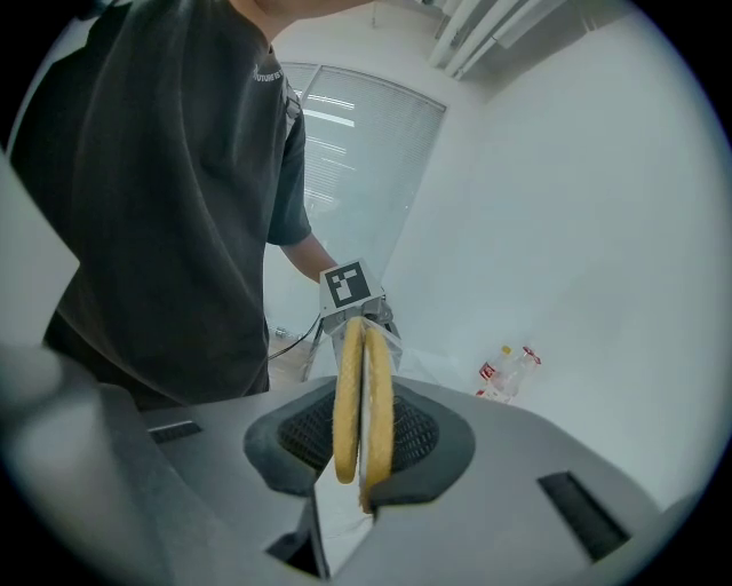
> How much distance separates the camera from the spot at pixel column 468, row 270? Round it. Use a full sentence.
Relative to the camera, the spot at pixel column 468, row 270 sits at a depth of 30 in.
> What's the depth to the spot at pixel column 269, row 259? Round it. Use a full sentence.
The estimated depth of the spot at pixel column 269, row 259 from the camera is 52 in.
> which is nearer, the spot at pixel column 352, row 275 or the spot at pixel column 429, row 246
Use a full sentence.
Comparing the spot at pixel column 352, row 275 with the spot at pixel column 429, row 246, the nearer to the camera is the spot at pixel column 352, row 275.
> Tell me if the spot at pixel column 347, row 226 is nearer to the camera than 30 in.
No
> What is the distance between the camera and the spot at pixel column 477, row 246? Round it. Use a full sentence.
From where the picture was taken, the spot at pixel column 477, row 246 is about 29 in away.
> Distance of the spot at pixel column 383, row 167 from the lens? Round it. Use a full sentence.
The spot at pixel column 383, row 167 sits 44 in from the camera.
